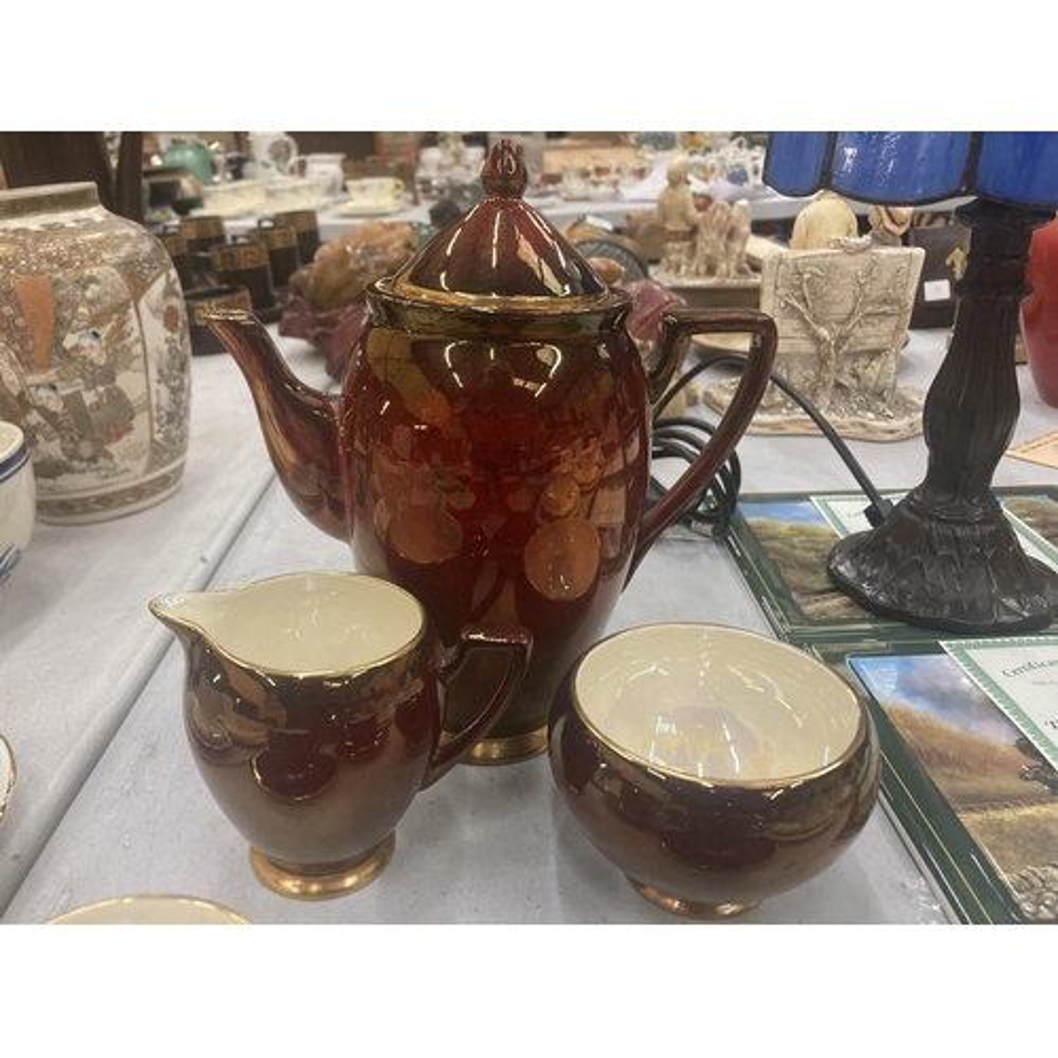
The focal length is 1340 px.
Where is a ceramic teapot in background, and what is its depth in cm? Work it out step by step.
Location: (494, 441)
Edges: (494, 149), (523, 754)
Apparent size = sqrt((523 - 494)^2 + (754 - 149)^2) = 606 px
True size ≈ 21.9 cm
Depth = focal length * true size / apparent size = 1340 * 21.9 / 606 = 48.4 cm
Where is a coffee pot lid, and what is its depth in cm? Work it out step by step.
Location: (500, 250)
Edges: (379, 282), (572, 246)
Apparent size = sqrt((572 - 379)^2 + (282 - 246)^2) = 196 px
True size ≈ 7.0 cm
Depth = focal length * true size / apparent size = 1340 * 7.0 / 196 = 47.9 cm
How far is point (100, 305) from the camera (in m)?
0.685
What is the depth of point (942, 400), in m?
0.640
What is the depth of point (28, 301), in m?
0.663
